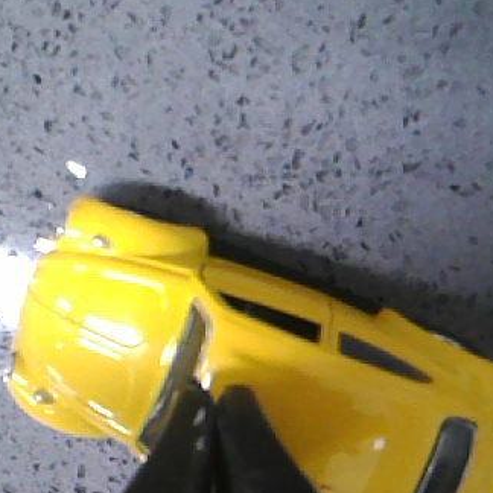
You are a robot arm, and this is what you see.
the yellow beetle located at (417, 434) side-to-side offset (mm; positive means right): 34
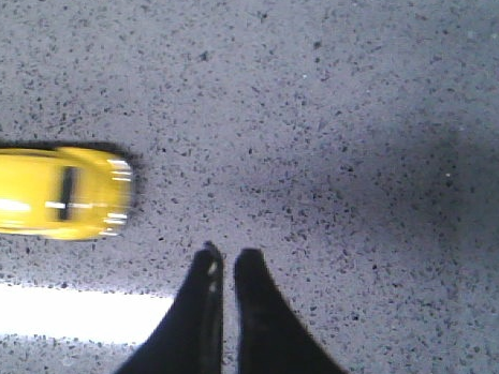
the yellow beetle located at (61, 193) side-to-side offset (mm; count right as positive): -73
